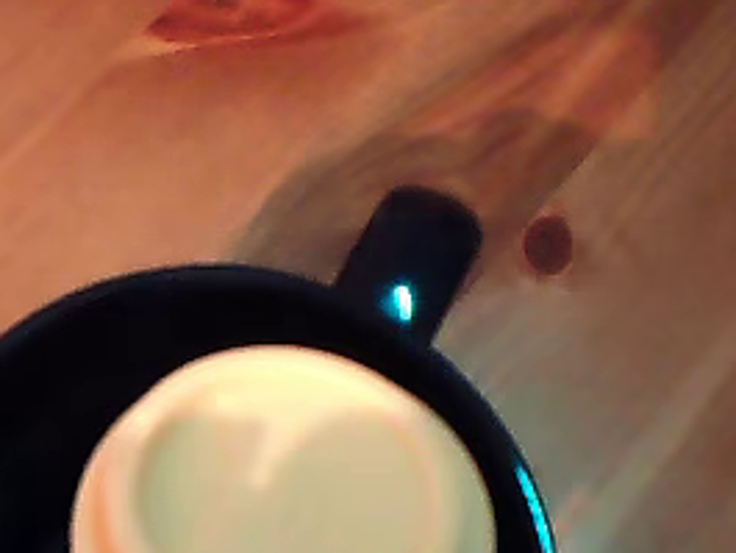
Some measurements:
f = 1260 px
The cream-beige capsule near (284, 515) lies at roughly ten centimetres from the camera.
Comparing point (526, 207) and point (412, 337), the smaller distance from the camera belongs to point (412, 337).
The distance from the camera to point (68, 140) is twenty-seven centimetres.
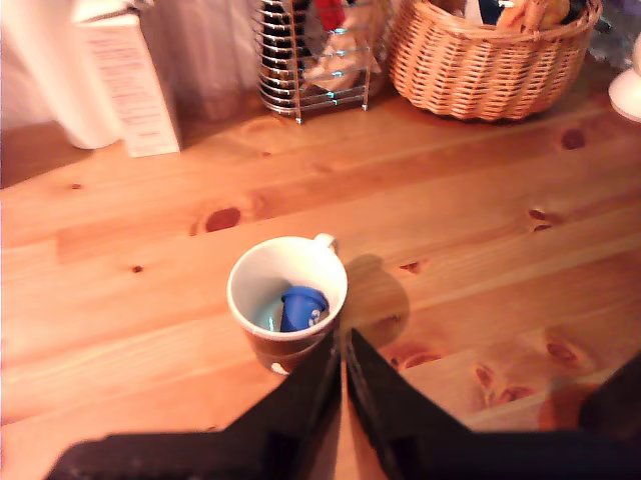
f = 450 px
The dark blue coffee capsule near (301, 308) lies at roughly thirty-five centimetres from the camera.
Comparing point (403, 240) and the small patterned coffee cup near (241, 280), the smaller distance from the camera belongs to the small patterned coffee cup near (241, 280).
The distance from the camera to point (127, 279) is forty-one centimetres.
